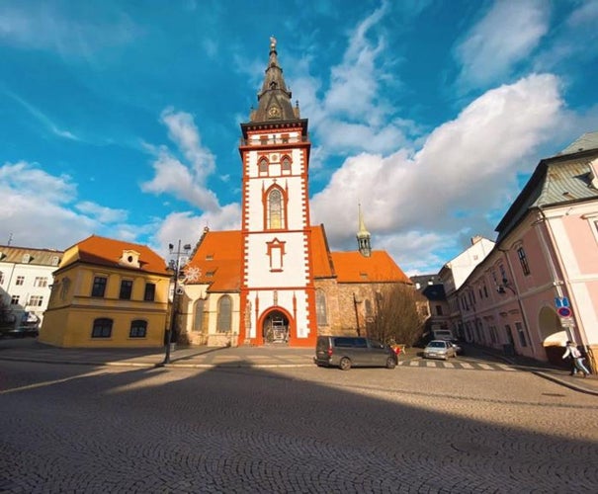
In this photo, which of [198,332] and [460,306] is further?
[460,306]

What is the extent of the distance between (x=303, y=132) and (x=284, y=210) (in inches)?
388

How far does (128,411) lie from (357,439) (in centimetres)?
553

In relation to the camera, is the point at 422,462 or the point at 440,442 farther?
the point at 440,442

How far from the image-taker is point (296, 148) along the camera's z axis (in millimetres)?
30625

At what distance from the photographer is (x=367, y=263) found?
36.7m

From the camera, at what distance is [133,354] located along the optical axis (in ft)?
65.2

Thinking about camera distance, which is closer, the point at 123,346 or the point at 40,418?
the point at 40,418

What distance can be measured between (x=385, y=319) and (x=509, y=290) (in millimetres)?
9319

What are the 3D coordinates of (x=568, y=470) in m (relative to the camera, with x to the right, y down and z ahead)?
(4.07, 3.37, 4.38)

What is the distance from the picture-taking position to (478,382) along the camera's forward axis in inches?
462

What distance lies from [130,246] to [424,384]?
98.9 feet

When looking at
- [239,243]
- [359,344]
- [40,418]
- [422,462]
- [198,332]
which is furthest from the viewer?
[239,243]

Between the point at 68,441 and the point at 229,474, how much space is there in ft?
11.0

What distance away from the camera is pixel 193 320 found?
98.0 ft

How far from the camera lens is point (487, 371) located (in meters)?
14.8

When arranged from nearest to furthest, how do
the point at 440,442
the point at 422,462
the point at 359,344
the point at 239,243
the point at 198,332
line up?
the point at 422,462 → the point at 440,442 → the point at 359,344 → the point at 198,332 → the point at 239,243

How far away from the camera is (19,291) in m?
46.7

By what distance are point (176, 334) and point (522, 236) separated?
30584mm

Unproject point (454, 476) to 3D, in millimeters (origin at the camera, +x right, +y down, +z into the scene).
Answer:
(2225, 3295, 4164)

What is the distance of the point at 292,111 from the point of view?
1346 inches

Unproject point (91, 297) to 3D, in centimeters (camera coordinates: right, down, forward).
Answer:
(-1775, 435, 2483)

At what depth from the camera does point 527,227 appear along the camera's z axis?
16219 millimetres
